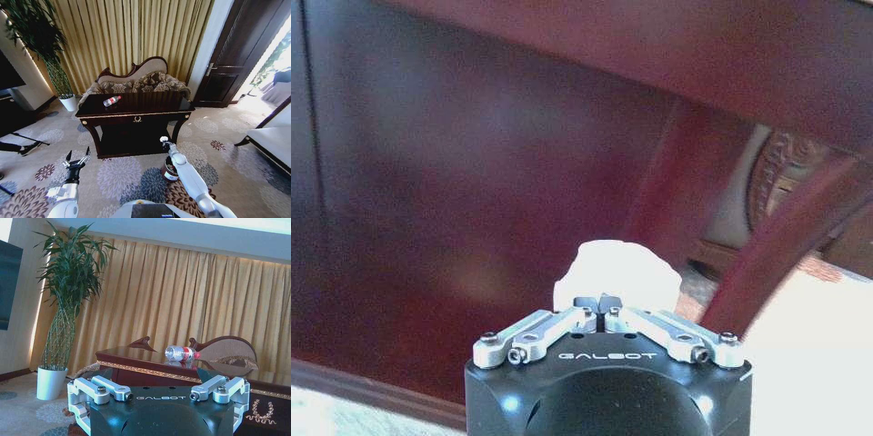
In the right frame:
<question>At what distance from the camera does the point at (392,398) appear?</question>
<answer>roughly 56.3 centimeters</answer>
